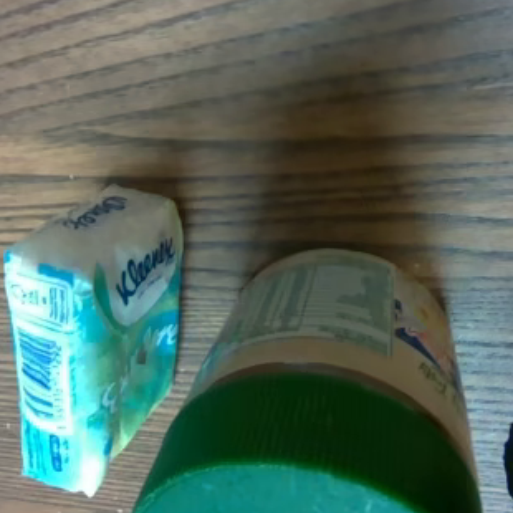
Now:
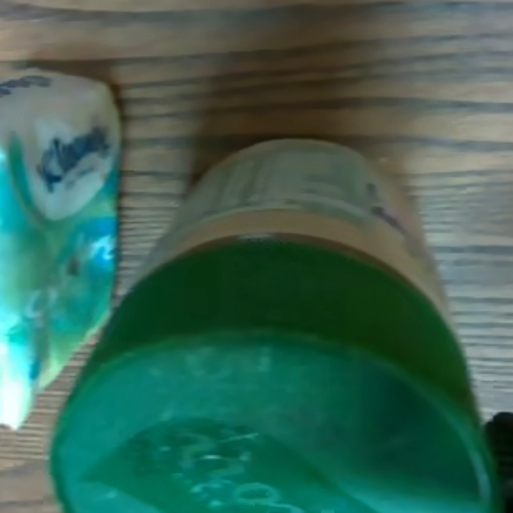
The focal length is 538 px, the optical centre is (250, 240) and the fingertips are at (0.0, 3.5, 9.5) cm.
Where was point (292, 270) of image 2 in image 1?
[318, 403]
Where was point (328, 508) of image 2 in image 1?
out of view
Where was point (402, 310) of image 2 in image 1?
[409, 440]
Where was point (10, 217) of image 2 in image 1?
[94, 331]
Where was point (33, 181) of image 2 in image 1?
[113, 298]
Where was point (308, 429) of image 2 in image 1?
out of view
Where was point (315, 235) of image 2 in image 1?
[341, 365]
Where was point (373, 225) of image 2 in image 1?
[393, 351]
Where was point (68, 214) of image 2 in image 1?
[139, 317]
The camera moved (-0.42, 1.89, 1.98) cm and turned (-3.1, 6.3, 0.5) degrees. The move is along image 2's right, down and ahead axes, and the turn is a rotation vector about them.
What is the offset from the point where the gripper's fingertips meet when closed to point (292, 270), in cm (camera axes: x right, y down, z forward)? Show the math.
Match in image 1: (318, 403)
Lens distortion: small
Without the rotation = (318, 403) rotated by (3.1, -6.3, -0.5) degrees = (259, 370)
Shift in y = 370 − 270 = 100 px
Pixels from centre = 370 − 240 = 130 px
Depth = (focal length × move down − pixels from centre × move ahead) / shift = (538 × 1.89 − 130 × 1.98) / 100 = (1016.82 − 257.4) / 100 = 759.42 / 100 = 7.6 cm
Right of the camera = (x − centre x) × depth / focal length = (292 − 250) × 7.6 / 538 = 0.6 cm
Down from the camera = (y − centre y) × depth / focal length = (270 − 240) × 7.6 / 538 = 0.4 cm
From the fingertips = (right, down, depth) − fingertips = (0.6, 0.4, 7.6) − (0.0, 3.5, 9.5) = (0.6, -3.1, -1.9) cm
Would closing now pinch that exact spot? no
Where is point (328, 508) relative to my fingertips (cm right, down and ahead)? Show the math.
Match in image 1: out of view, so can't triangulate
Depth by eye ≈ 7.6 cm
Right of the camera = (x − centre x) × depth / focal length = (328 − 250) × 7.6 / 538 = 1.1 cm
Down from the camera = (y − centre y) × depth / focal length = (508 − 240) × 7.6 / 538 = 3.8 cm
From the fingertips = (right, down, depth) − fingertips = (1.1, 3.8, 7.6) − (0.0, 3.5, 9.5) = (1.1, 0.3, -1.9) cm
Would closing now pinch that exact spot? yes
